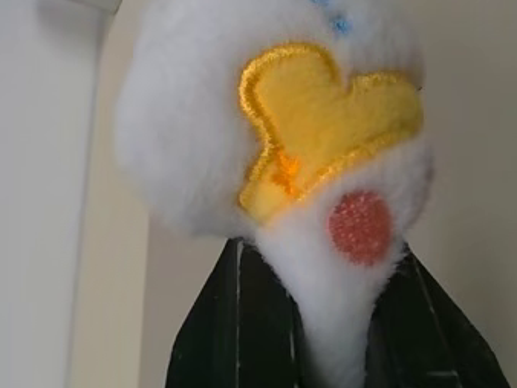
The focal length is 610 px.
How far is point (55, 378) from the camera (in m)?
0.539
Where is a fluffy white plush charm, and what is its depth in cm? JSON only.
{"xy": [280, 110], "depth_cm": 7.2}
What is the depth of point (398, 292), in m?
0.070
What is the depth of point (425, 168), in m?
0.075
